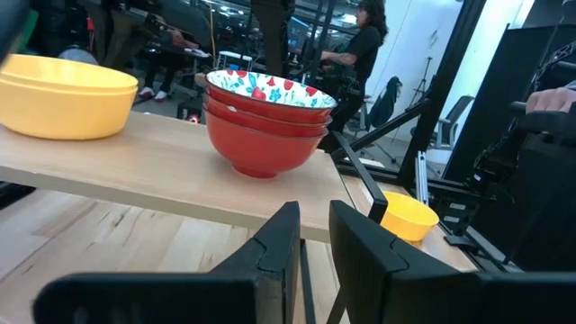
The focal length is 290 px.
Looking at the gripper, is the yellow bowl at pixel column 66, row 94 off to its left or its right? left
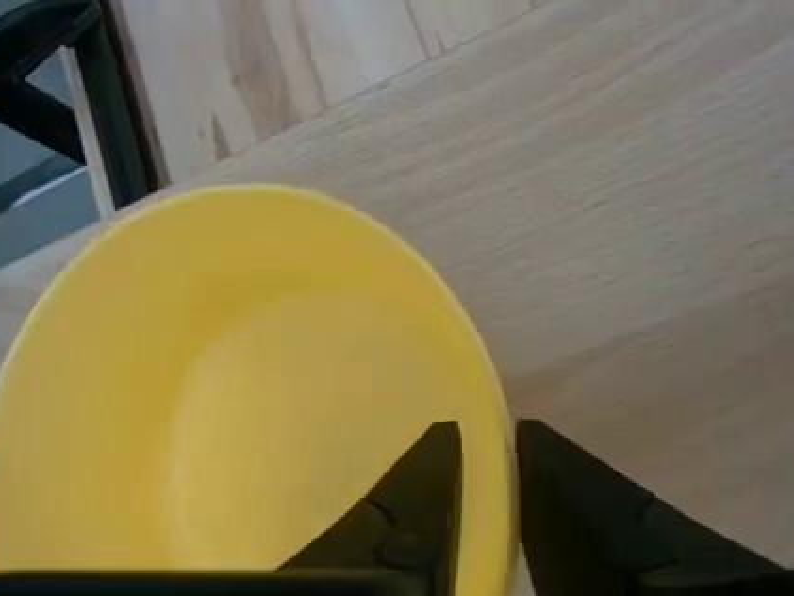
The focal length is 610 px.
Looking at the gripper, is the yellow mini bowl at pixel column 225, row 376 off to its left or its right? left
